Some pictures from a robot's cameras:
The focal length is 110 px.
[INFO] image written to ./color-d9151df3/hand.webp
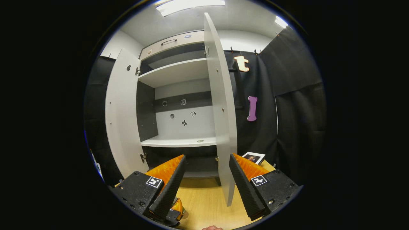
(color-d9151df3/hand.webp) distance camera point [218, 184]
54.5 cm

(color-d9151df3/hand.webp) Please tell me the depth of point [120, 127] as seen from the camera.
48.3 cm

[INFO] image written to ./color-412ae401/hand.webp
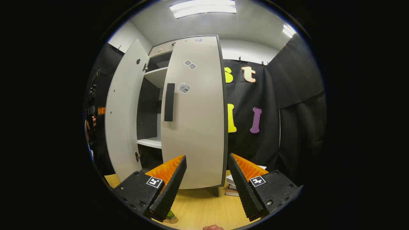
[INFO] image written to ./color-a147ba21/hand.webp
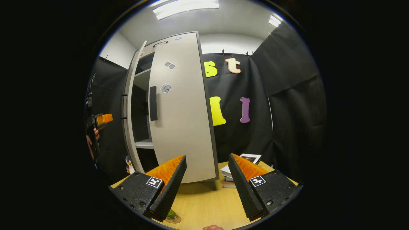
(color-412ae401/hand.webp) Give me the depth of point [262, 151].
118.9 cm

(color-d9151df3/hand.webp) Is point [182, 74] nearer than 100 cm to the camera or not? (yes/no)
yes

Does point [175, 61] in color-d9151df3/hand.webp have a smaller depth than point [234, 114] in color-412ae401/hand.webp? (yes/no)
yes

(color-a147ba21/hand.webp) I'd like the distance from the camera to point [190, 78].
44.0 cm

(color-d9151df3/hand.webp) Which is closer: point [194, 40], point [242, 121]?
point [194, 40]

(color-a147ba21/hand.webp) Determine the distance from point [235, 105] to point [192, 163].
109.2 cm

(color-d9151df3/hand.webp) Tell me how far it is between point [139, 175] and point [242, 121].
134.0 cm

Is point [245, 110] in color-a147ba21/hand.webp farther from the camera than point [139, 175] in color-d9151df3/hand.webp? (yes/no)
yes

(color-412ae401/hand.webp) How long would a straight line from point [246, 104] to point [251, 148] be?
68.0 cm

